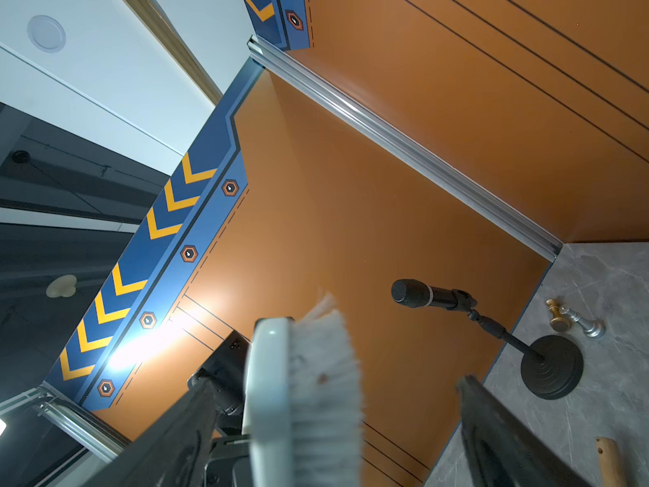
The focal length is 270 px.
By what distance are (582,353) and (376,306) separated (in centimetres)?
41.0

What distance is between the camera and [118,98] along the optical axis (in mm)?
1609

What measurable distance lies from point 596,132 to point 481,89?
0.554 feet

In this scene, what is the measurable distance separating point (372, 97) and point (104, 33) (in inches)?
58.97

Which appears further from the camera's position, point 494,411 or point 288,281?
point 288,281

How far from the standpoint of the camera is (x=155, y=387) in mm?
744

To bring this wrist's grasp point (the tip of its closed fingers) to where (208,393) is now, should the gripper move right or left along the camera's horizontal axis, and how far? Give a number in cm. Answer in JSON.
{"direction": "left", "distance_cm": 4.3}

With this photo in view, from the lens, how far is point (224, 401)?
0.847ft

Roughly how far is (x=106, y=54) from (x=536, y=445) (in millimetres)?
2000

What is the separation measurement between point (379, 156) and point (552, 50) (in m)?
0.434

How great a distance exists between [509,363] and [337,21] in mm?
753

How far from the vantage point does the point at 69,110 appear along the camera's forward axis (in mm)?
1453

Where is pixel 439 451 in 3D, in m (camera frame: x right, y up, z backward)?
(0.300, -0.502, -0.706)

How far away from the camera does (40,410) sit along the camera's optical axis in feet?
2.371

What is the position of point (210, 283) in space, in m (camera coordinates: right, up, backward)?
(-0.301, -0.098, -0.743)

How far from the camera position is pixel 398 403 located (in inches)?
28.13

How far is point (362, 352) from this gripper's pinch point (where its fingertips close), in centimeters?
67.0

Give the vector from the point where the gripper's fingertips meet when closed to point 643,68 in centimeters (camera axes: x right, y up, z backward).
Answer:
(33.9, 22.4, -17.8)

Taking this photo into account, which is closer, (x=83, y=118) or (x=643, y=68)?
(x=643, y=68)

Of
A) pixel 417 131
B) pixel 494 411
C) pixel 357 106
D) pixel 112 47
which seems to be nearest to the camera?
pixel 494 411

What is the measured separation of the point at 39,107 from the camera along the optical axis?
134.5 cm

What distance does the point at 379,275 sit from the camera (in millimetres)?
722

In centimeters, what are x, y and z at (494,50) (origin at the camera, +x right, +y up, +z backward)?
(23.4, 24.6, -35.8)

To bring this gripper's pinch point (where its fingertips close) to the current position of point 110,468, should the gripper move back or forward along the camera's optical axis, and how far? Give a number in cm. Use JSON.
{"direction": "back", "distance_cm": 3.2}

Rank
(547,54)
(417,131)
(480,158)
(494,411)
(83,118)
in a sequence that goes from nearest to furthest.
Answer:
(494,411)
(547,54)
(480,158)
(417,131)
(83,118)

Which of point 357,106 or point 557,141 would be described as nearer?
point 557,141

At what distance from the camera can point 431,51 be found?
0.424m
